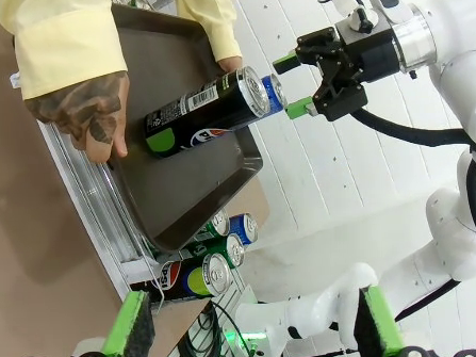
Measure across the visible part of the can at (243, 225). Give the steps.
Real size ≈ 4.7 cm
Endpoints: (243, 213), (243, 243)
Size in the image = 243 − 213 = 30 px
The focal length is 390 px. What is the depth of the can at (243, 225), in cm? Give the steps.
Depth = focal length × real size ÷ size in the image = 390 × 4.7 ÷ 30 = 61.1 cm
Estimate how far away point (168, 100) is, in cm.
53.2
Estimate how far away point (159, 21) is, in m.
0.543
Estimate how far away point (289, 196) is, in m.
2.045
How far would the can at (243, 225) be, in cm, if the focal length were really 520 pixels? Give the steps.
Depth = focal length × real size ÷ size in the image = 520 × 4.7 ÷ 30 = 81.5 cm
